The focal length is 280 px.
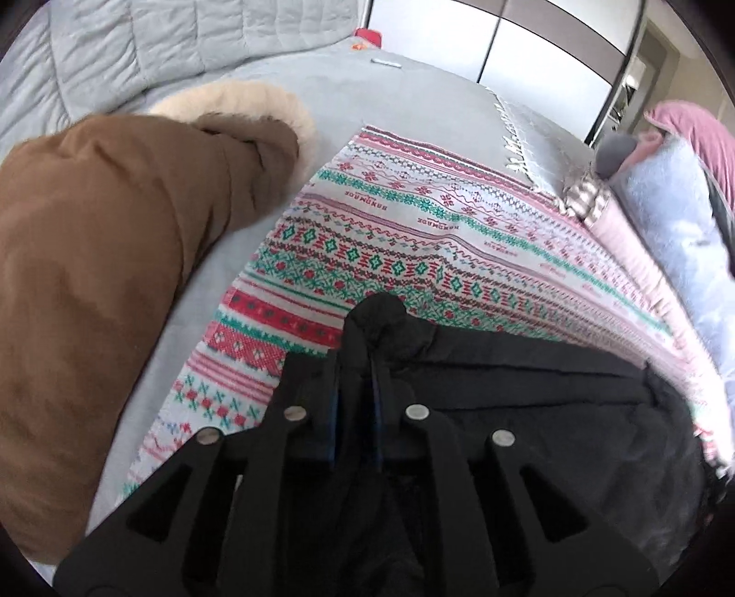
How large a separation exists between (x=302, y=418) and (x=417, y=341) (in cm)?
9.4

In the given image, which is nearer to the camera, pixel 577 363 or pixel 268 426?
pixel 268 426

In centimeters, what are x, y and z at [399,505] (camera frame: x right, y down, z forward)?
(2.0, 10.1, 10.7)

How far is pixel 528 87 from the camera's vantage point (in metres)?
1.129

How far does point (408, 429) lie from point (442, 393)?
0.085m

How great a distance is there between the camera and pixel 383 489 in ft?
0.360

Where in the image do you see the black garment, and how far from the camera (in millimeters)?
(529, 391), 157 millimeters

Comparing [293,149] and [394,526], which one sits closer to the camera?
[394,526]

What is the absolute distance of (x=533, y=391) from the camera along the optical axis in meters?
0.157

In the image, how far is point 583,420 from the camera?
0.501 feet

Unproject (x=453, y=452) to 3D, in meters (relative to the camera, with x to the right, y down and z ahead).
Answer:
(0.024, 0.039, 0.059)

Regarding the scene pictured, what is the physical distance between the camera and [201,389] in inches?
5.40

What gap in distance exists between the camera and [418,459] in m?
0.064

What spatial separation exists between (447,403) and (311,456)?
10.6 cm

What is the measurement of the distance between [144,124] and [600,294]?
0.435m

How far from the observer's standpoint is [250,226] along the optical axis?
20.0 centimetres

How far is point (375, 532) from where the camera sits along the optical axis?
9.8 cm

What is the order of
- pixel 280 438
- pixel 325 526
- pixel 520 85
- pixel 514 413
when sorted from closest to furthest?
pixel 280 438 < pixel 325 526 < pixel 514 413 < pixel 520 85
